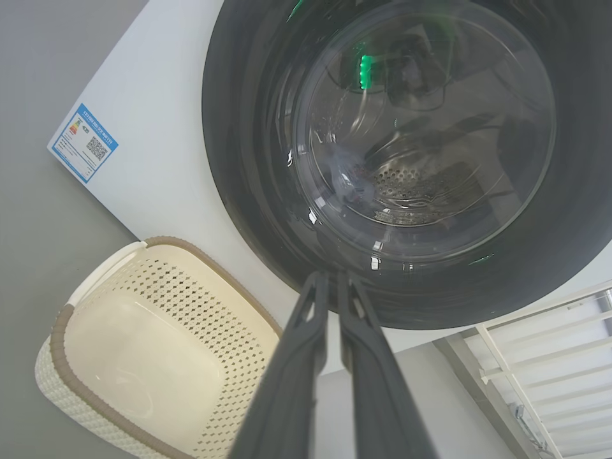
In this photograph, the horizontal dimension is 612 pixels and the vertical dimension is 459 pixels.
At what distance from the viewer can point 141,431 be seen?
31.5cm

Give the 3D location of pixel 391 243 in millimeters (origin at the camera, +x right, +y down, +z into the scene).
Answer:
(121, 20, 422)

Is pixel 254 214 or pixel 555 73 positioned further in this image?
pixel 254 214

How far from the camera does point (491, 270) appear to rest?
1.212ft

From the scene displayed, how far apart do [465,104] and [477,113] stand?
17mm

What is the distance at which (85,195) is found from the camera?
0.536m

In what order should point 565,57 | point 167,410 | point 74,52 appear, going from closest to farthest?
point 565,57 < point 167,410 < point 74,52

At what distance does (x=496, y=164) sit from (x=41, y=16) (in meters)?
0.847

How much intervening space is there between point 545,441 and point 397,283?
202.2cm

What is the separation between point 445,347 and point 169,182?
1.537 m

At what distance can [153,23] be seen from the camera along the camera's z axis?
373 mm

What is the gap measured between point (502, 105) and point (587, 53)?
8.2cm

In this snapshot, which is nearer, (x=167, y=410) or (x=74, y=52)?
(x=167, y=410)

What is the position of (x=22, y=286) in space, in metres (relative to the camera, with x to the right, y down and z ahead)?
(-0.356, 0.072, 0.414)

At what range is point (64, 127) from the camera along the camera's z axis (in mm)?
478

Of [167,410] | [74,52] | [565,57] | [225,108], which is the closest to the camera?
[565,57]

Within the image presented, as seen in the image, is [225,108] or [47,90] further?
[47,90]

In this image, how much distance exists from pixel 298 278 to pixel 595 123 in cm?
38.2

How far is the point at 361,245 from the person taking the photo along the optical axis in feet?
1.401

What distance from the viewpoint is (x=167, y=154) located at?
1.472ft

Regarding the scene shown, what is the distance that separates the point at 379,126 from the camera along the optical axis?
368 millimetres

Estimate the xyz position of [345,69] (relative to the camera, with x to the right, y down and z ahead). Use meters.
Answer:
(0.045, -0.178, 0.348)

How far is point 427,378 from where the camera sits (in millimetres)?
1251
